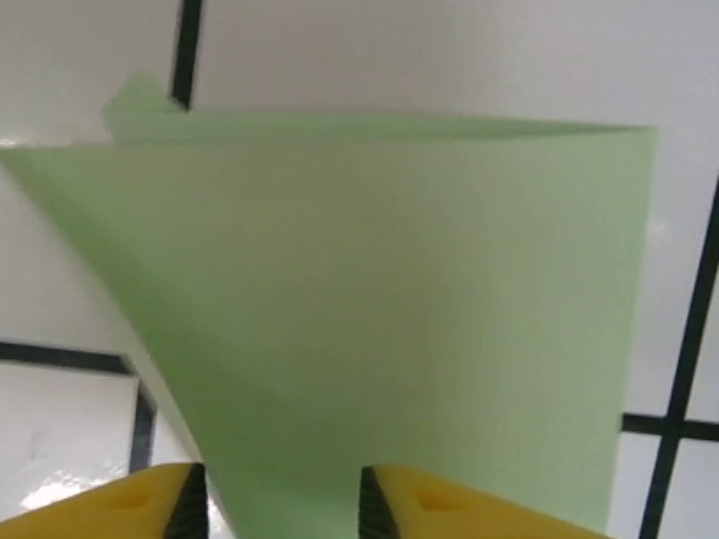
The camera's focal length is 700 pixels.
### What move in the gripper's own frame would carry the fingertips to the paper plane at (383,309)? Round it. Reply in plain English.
Looks like 2 cm to the right, 1 cm up and 4 cm forward.

